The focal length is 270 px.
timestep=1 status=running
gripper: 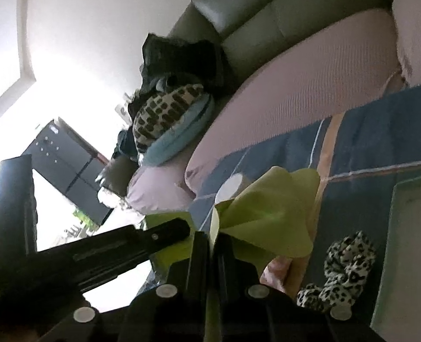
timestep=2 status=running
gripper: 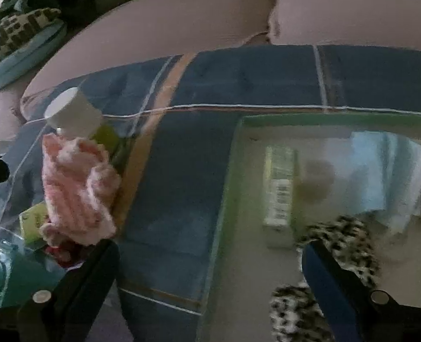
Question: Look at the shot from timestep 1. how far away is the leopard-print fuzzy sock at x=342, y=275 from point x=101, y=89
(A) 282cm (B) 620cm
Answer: A

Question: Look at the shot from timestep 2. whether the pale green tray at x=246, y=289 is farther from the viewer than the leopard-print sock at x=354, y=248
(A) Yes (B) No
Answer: A

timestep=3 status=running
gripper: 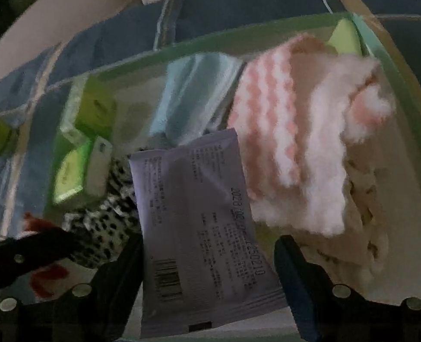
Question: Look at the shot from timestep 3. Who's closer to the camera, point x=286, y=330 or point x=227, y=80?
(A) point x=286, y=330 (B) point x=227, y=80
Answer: A

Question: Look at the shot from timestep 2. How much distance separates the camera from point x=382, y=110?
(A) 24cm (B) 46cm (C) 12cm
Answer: A

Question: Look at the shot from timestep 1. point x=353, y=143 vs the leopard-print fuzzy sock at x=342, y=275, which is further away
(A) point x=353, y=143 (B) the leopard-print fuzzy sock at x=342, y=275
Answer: A

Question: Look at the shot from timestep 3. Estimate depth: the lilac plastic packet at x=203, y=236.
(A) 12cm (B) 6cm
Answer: A

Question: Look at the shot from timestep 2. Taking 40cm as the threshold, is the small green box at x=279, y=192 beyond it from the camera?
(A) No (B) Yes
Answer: A

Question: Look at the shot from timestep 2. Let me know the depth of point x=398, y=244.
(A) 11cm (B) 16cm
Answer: B

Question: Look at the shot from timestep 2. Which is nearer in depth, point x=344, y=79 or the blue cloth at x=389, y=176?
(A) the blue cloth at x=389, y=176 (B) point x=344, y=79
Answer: A

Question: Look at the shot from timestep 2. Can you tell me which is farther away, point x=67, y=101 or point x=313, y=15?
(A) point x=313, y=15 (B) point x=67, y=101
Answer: A

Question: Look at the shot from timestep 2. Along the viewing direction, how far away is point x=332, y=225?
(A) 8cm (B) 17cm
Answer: B

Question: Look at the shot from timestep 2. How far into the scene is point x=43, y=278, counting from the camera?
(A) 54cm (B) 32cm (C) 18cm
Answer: C

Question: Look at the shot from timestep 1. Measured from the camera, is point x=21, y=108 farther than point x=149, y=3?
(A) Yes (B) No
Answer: A

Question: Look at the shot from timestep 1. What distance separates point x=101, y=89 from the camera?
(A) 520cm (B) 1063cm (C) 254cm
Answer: C

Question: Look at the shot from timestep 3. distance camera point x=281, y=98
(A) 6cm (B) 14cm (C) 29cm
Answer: B

